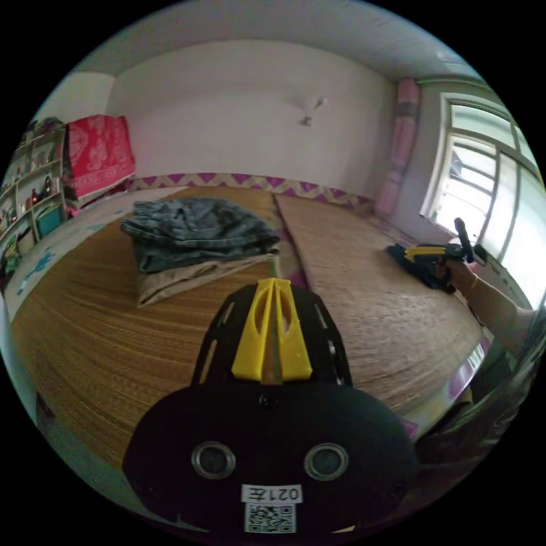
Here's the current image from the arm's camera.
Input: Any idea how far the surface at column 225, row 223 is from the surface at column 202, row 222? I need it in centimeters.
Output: approximately 8.2 centimeters
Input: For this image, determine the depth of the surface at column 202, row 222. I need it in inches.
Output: approximately 19.5 inches
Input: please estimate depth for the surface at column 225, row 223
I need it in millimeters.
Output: approximately 519 millimeters
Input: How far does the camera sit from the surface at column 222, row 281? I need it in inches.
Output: approximately 18.7 inches
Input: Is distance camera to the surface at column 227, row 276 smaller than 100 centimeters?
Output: yep
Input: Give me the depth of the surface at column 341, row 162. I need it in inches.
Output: approximately 76.9 inches
